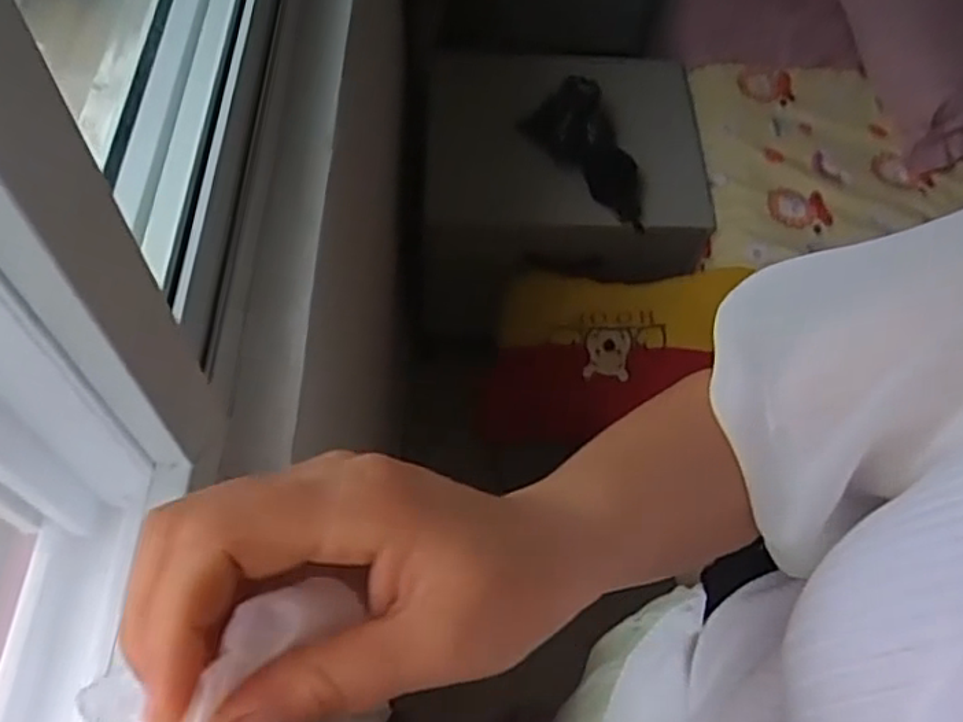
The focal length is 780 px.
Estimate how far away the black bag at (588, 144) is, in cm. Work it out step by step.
Endpoints: (521, 118), (643, 231)
Actual size ≈ 27.0 cm
Size in the image = √((643 − 521)² + (231 − 118)²) = 166 px
Distance from the camera = focal length × actual size / size in the image = 780 × 27.0 / 166 = 126.9 cm
